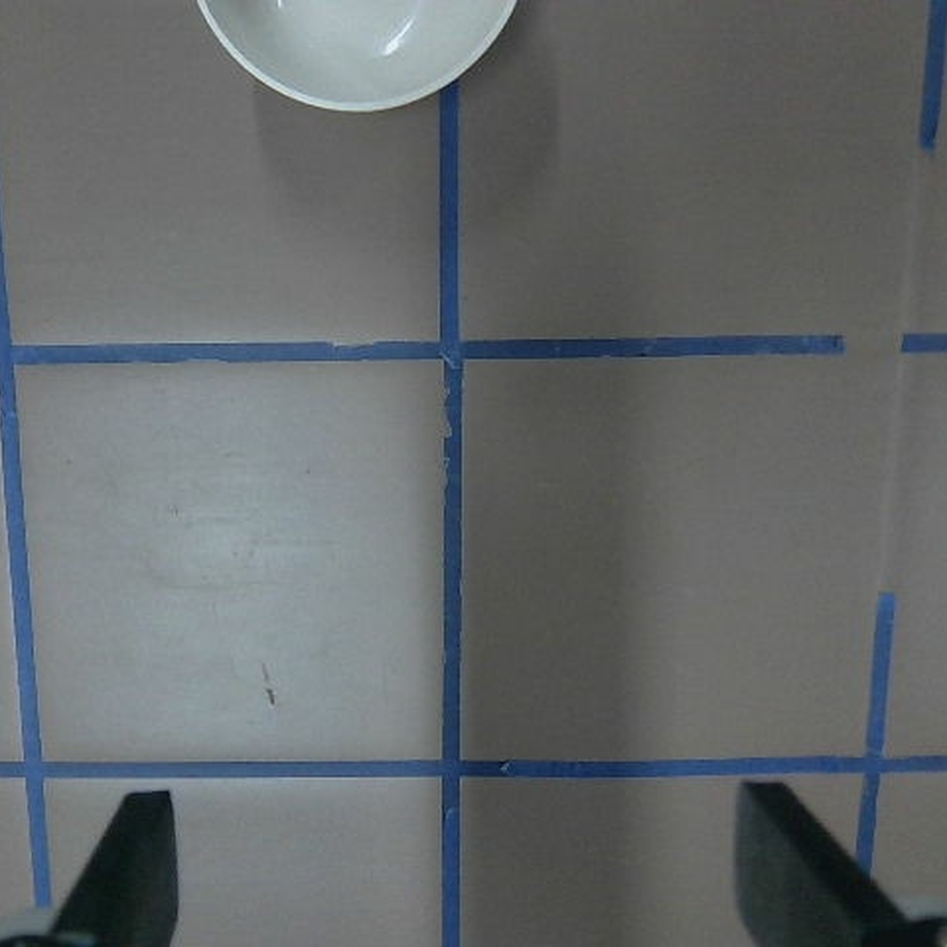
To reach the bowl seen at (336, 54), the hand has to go left.
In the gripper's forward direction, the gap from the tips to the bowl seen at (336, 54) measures 33 centimeters.
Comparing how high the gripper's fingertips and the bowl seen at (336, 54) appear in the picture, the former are lower.
